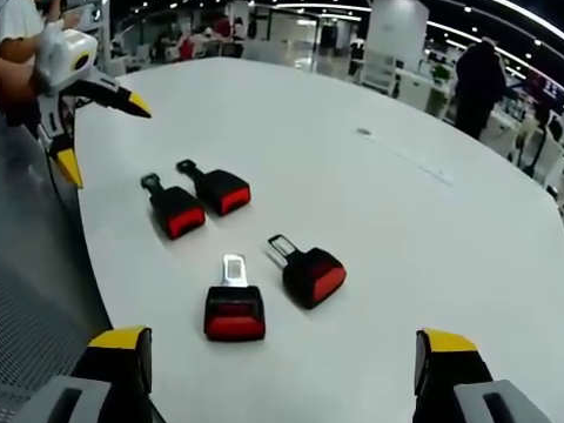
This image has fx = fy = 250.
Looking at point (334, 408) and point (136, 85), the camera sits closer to point (334, 408).
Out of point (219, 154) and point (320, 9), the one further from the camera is point (320, 9).
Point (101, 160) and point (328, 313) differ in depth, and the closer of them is point (328, 313).
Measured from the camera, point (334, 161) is 17.4 inches away.
